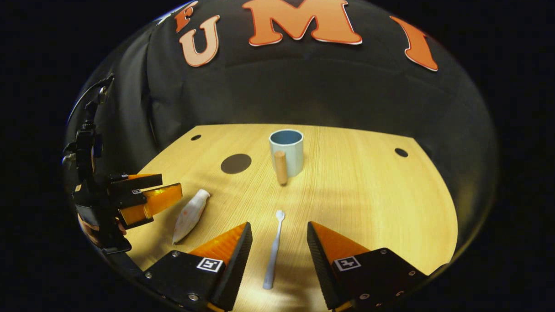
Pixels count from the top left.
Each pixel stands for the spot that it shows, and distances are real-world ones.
**Question:** How distant is the spot at (195, 91) from the spot at (357, 195)?
**Answer:** 81.7 centimetres

**Question:** how much further back is the spot at (198, 96) compared to the spot at (369, 157)
**Answer:** 27.7 centimetres

**Question:** Tell me which of the spot at (396, 180) and the spot at (203, 130) sits nearer to the lens.
**Answer:** The spot at (396, 180)

**Question:** Assess if the spot at (362, 150) is at a larger distance from the camera than the spot at (357, 195).
**Answer:** Yep

